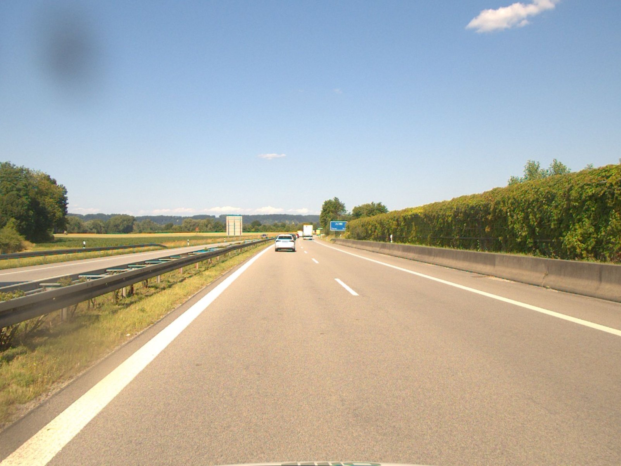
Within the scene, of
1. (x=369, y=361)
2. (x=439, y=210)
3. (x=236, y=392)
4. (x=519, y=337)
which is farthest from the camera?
(x=439, y=210)

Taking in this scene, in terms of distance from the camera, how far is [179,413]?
5.55m

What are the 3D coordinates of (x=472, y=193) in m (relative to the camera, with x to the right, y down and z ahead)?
(8.71, -1.99, 33.80)

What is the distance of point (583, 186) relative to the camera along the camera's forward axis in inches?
814

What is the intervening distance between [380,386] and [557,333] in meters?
4.84

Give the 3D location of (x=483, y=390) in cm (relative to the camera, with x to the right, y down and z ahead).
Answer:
(176, 154, 645)

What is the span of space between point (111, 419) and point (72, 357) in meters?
2.41

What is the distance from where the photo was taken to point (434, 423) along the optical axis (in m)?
5.34

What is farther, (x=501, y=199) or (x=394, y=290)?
(x=501, y=199)

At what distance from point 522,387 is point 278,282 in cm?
1400

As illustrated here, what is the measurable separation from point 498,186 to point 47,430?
91.1 ft

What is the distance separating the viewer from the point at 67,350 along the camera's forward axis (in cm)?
791

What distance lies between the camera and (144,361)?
25.2 ft

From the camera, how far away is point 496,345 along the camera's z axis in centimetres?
910

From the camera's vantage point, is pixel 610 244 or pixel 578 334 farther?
pixel 610 244

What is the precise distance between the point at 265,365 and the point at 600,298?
1127 centimetres

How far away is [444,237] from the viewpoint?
3999 cm

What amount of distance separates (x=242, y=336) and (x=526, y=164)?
33472 mm

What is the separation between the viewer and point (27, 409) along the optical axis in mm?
5695

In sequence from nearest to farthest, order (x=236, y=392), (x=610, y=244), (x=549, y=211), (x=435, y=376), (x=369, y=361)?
(x=236, y=392), (x=435, y=376), (x=369, y=361), (x=610, y=244), (x=549, y=211)

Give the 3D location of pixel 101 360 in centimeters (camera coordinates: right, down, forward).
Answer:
(-263, 152, 782)

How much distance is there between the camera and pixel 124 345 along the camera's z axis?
29.1 ft

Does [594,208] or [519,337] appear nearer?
[519,337]
